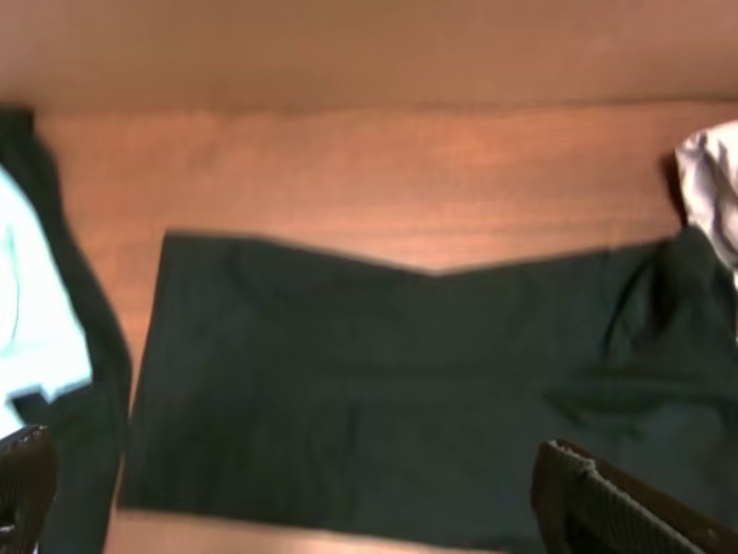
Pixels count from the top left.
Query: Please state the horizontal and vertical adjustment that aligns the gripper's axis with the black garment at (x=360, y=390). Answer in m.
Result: right: 0.063 m, down: 0.253 m
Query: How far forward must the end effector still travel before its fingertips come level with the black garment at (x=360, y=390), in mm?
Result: approximately 336 mm
